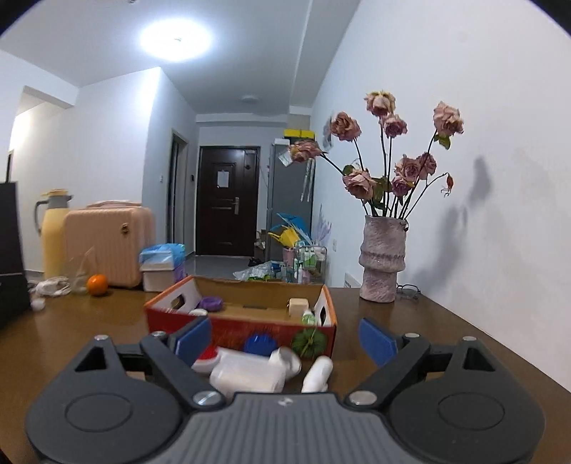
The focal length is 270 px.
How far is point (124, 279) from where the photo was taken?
64.9 centimetres

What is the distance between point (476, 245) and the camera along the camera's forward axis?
0.544 metres

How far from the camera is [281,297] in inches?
24.04

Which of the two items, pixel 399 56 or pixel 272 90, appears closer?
pixel 399 56

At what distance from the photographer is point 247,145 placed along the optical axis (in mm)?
4562

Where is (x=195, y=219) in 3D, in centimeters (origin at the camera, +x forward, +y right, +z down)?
(473.8, -172.2, -72.2)

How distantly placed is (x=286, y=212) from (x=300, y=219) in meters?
0.352

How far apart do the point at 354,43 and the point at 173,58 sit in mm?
2040

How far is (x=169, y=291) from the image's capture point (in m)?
0.495

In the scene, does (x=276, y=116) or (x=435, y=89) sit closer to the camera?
(x=435, y=89)

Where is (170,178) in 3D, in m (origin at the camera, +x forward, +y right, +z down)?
(3.597, -1.764, -1.186)

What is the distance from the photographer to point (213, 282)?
61.7 centimetres

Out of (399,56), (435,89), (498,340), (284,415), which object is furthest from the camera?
(399,56)

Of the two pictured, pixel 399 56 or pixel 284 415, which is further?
pixel 399 56

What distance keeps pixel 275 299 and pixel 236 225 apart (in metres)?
4.369

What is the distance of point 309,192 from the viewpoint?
316.2 centimetres

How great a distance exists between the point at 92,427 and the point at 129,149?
10.585ft

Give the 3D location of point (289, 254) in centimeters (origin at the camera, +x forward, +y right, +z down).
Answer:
(280.0, 2.7, -3.7)

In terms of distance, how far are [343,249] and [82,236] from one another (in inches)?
61.41

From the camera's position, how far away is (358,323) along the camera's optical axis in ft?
1.836

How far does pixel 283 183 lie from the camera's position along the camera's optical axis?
10.266ft

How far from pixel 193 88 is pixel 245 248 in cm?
297.4

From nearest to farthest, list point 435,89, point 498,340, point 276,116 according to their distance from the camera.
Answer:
1. point 498,340
2. point 435,89
3. point 276,116
